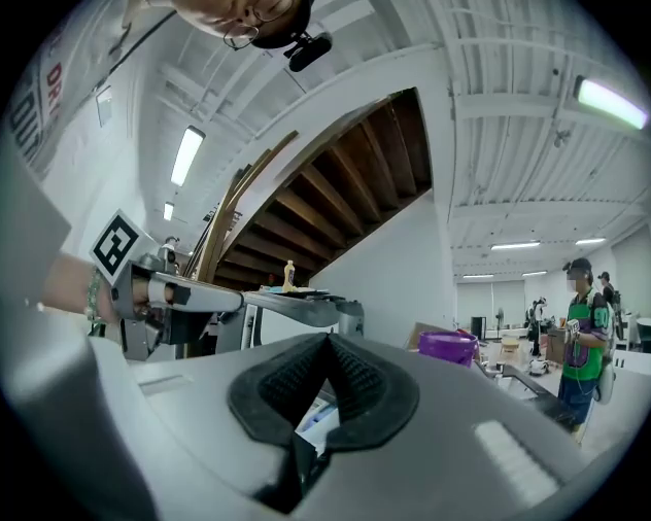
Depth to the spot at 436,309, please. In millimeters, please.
It's about 1392 mm away.
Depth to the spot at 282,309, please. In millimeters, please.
It's about 703 mm away.
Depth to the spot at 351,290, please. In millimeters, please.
It's about 1922 mm away.
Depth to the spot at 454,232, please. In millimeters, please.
It's about 2522 mm away.
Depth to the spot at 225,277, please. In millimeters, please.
It's about 1601 mm away.
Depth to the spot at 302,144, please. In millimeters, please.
It's about 1183 mm away.
